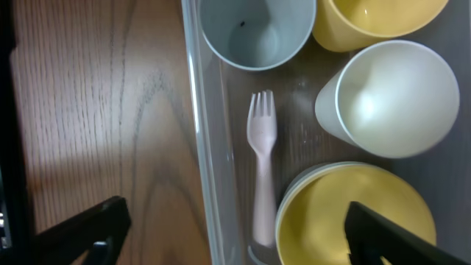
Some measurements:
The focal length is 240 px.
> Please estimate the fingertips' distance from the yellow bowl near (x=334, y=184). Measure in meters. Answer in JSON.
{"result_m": 0.161}
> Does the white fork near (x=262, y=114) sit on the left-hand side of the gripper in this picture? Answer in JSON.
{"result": false}
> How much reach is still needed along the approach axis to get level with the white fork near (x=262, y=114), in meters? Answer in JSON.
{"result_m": 0.148}
